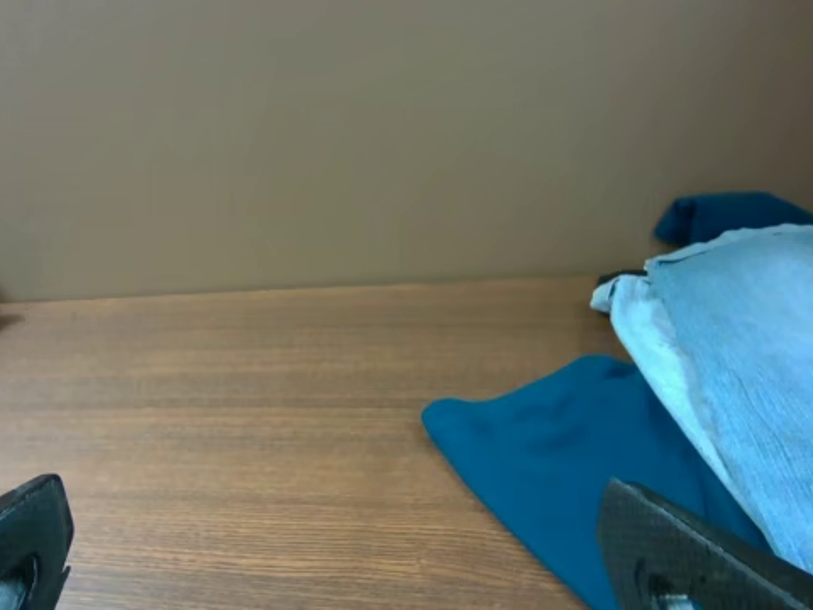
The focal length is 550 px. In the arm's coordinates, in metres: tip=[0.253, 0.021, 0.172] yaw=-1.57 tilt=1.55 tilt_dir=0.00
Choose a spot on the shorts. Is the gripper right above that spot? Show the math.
Shorts: pixel (774, 373)
Where the gripper would land: below the picture
Gap right in the picture ≈ 0.234 m
Gap up in the picture ≈ 0.197 m
Picture right, in the arm's axes = (cos(yaw), sin(yaw)) = (cos(-1.57), sin(-1.57)) = (0.001, -1.000)
Picture up, in the arm's axes = (-sin(yaw), cos(yaw)) = (1.000, 0.001)
Move = gap right * picture right + gap up * picture up = 0.234 * (0.001, -1.000) + 0.197 * (1.000, 0.001) = (0.197, -0.234) m
Target = tip + move = (0.253, 0.021) + (0.197, -0.234) = (0.450, -0.213) m
Distance to move = sqrt(0.197^2 + (-0.234)^2) = 0.306 m
Lined up (within 0.02 m)? 0.306 >= 0.02, so no
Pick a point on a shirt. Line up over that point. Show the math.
Shirt: pixel (573, 458)
Where the gripper would land: below the picture
Gap right in the picture ≈ 0.119 m
Gap up in the picture ≈ 0.189 m
Picture right, in the arm's axes = (cos(yaw), sin(yaw)) = (cos(-1.57), sin(-1.57)) = (0.001, -1.000)
Picture up, in the arm's axes = (-sin(yaw), cos(yaw)) = (1.000, 0.001)
Move = gap right * picture right + gap up * picture up = 0.119 * (0.001, -1.000) + 0.189 * (1.000, 0.001) = (0.189, -0.119) m
Target = tip + move = (0.253, 0.021) + (0.189, -0.119) = (0.442, -0.098) m
Distance to move = sqrt(0.189^2 + (-0.119)^2) = 0.223 m
Lined up already (within 0.02 m)? 0.223 >= 0.02, so no
